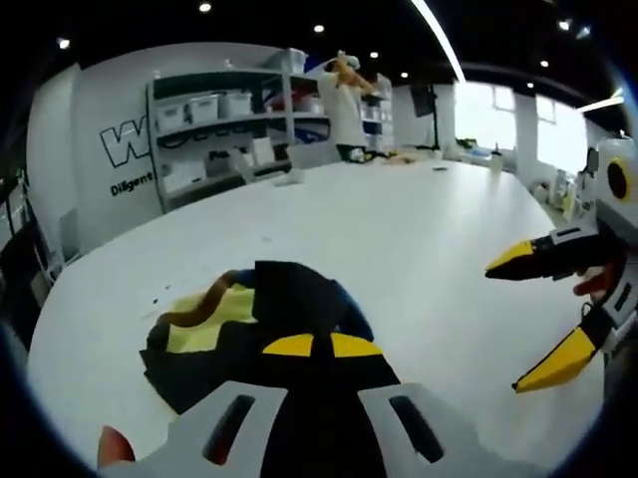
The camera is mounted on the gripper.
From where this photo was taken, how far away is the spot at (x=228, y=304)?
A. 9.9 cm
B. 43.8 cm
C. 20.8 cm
C
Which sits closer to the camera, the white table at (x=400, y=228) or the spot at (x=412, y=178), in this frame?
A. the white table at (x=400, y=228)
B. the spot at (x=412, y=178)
A
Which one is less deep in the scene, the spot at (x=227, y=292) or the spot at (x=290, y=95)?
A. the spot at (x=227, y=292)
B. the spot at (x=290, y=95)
A
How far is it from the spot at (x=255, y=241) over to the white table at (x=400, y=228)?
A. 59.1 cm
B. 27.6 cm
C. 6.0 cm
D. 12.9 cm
B
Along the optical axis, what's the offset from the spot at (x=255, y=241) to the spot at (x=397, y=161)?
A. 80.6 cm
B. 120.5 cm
A
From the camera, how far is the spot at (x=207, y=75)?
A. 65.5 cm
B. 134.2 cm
B
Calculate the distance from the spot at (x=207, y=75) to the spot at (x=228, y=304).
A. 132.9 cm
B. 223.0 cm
B
